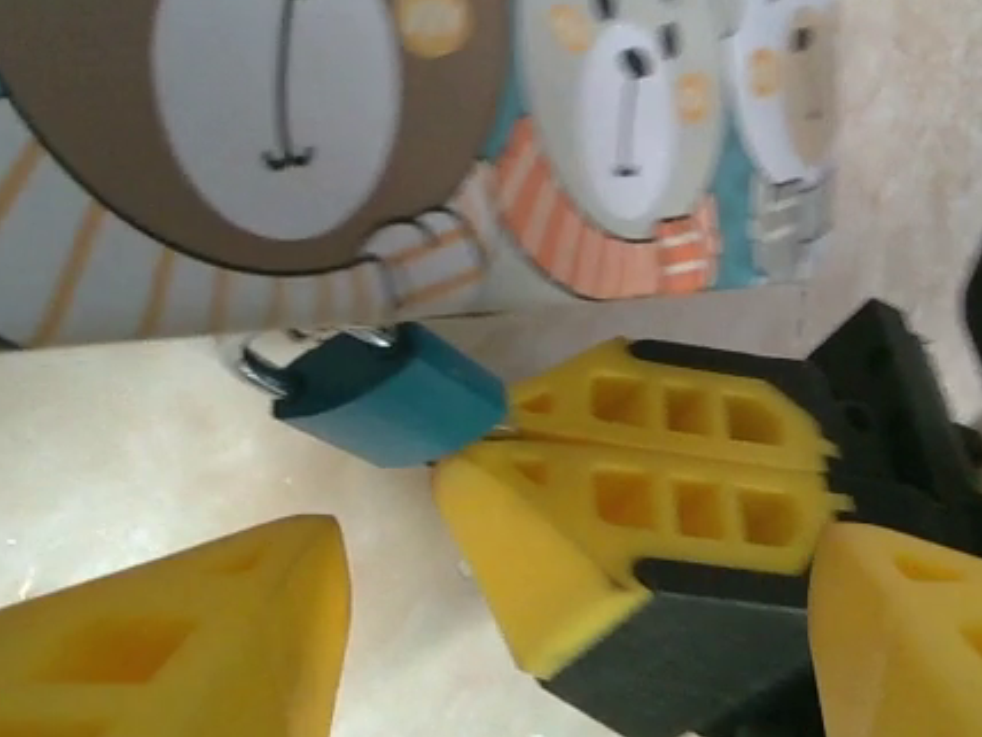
Align with the padlock: left or right? Left
how far ahead along the gripper direction is the padlock
A rough figure will do. 3 centimeters
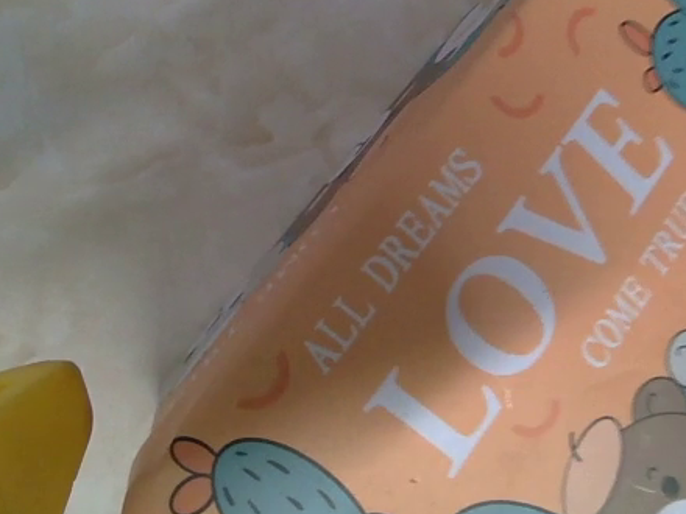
Align with the box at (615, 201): left or right? Right
how far ahead along the gripper direction is the box
A rough figure will do. 5 centimeters
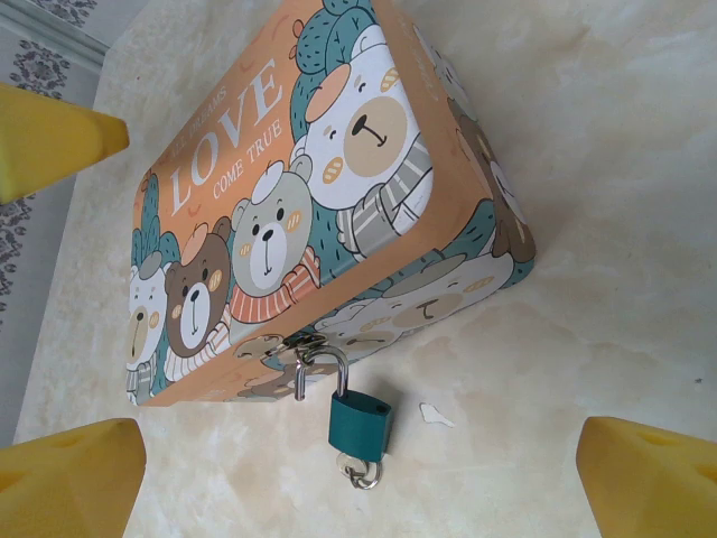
Align with the white fleck: left or right? Right
how far ahead along the gripper direction is the white fleck
A rough figure will do. 6 centimeters
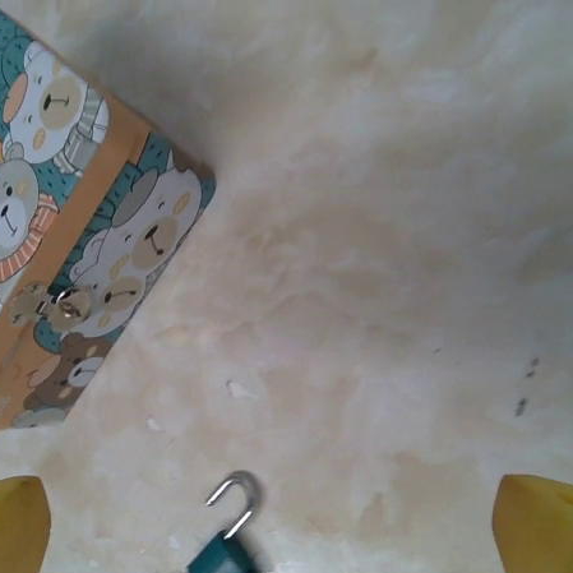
Align with the box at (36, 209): left or right? Left
how far ahead along the gripper direction is the box
A rough figure will do. 12 centimeters
